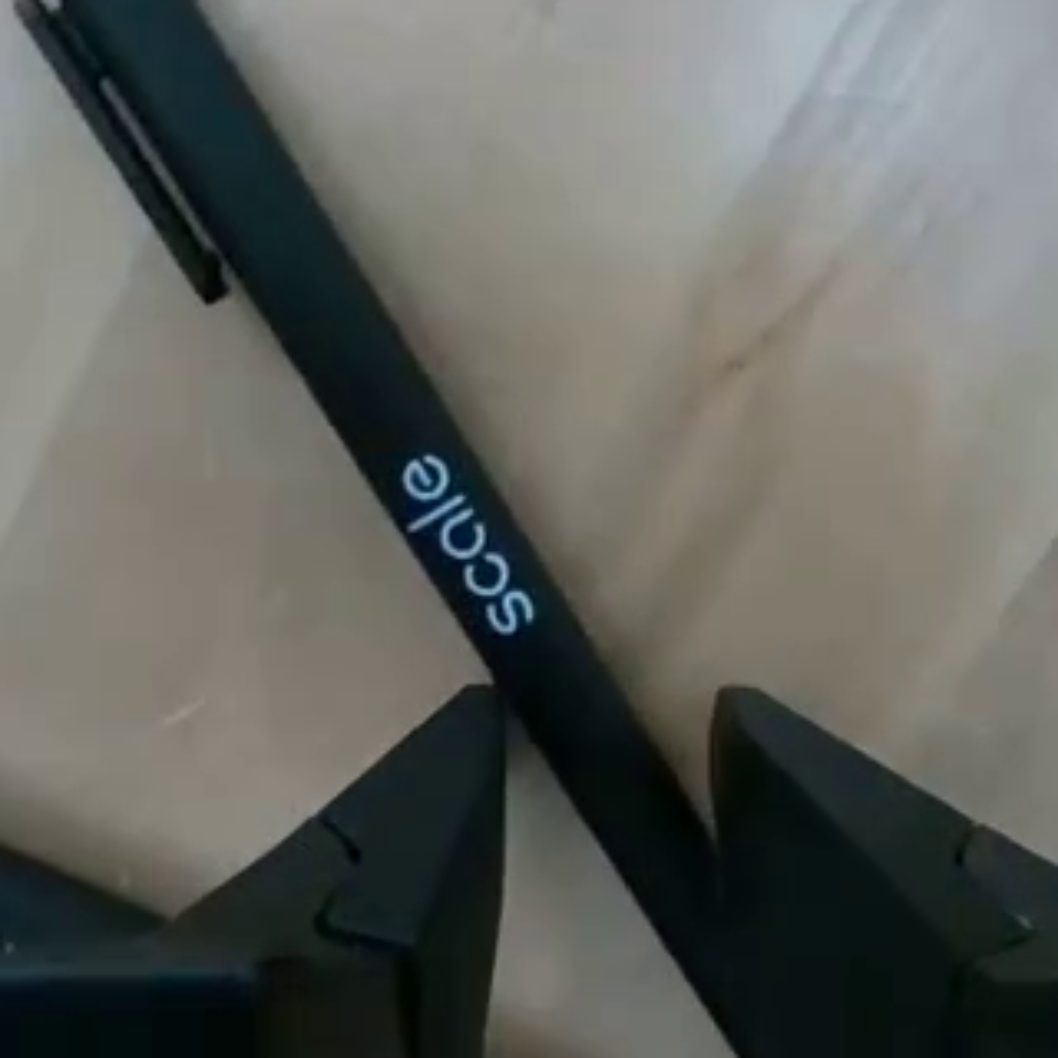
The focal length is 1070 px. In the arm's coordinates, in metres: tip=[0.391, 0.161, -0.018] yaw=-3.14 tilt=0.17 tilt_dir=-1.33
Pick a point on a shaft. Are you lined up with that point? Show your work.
Shaft: at (590, 745)
Where the gripper would land: (629, 742)
Error right in the image ≈ -0.004 m
Error up in the image ≈ 0.002 m
Image right, in the arm's axes = (cos(yaw), sin(yaw)) = (cos(-3.14), sin(-3.14)) = (-1.000, -0.002)
Image up, in the arm's axes = (-sin(yaw), cos(yaw)) = (0.002, -1.000)
Move = error right * image right + error up * image up = -0.004 * (-1.000, -0.002) + 0.002 * (0.002, -1.000) = (0.004, -0.002) m
Target = tip + move = (0.391, 0.161) + (0.004, -0.002) = (0.395, 0.159) m
Length of the move = sqrt(0.004^2 + (-0.002)^2) = 0.004 m
Lined up (within 0.02 m)? 0.004 < 0.02, so yes
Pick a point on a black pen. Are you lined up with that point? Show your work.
Black pen: at (461, 547)
Where the gripper would land: (629, 742)
Error right in the image ≈ -0.016 m
Error up in the image ≈ 0.021 m
Image right, in the arm's axes = (cos(yaw), sin(yaw)) = (cos(-3.14), sin(-3.14)) = (-1.000, -0.002)
Image up, in the arm's axes = (-sin(yaw), cos(yaw)) = (0.002, -1.000)
Move = error right * image right + error up * image up = -0.016 * (-1.000, -0.002) + 0.021 * (0.002, -1.000) = (0.016, -0.021) m
Target = tip + move = (0.391, 0.161) + (0.016, -0.021) = (0.407, 0.140) m
Length of the move = sqrt(0.016^2 + (-0.021)^2) = 0.026 m
Lined up (within 0.02 m)? 0.026 >= 0.02, so no
